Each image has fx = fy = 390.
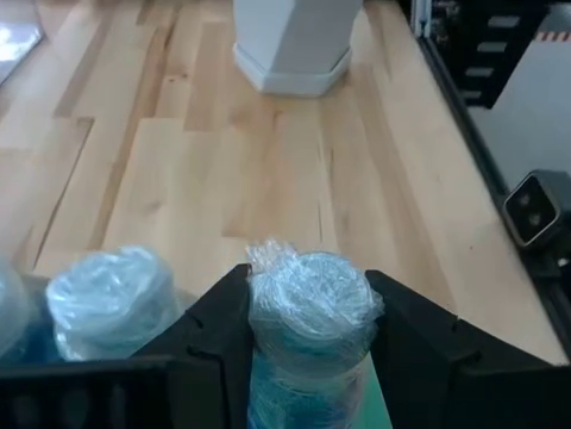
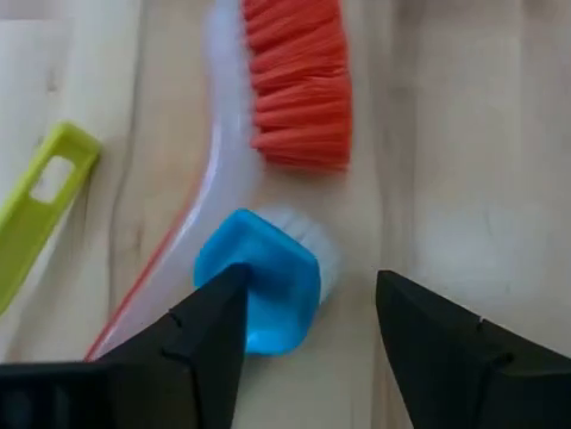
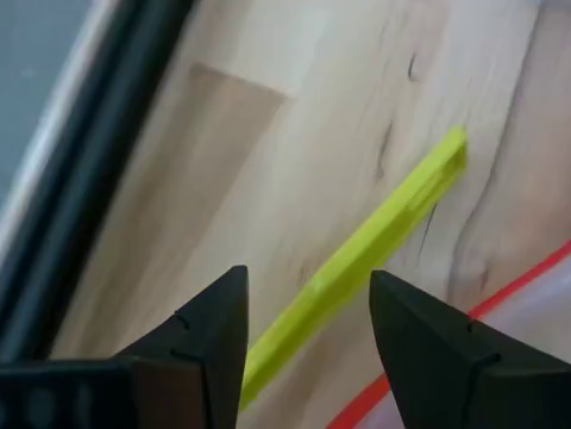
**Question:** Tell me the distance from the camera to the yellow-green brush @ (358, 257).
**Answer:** 127 mm

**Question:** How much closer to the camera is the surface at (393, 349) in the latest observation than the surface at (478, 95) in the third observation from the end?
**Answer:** 578 mm

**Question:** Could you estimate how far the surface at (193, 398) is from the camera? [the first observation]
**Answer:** 48 mm

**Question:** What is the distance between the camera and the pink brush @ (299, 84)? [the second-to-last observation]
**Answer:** 133 mm

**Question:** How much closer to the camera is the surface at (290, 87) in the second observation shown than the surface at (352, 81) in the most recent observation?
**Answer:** 21 mm

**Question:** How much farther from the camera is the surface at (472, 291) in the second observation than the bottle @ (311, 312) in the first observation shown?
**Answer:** 46 mm

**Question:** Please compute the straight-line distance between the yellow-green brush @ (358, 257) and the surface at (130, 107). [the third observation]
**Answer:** 107 mm

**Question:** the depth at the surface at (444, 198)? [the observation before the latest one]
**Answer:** 141 mm

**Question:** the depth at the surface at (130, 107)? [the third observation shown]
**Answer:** 153 mm

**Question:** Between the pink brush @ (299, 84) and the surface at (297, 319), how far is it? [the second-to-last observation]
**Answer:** 79 mm

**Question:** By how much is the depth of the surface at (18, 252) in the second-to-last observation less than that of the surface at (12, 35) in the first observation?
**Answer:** 317 mm

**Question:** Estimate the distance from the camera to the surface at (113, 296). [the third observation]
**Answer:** 152 mm

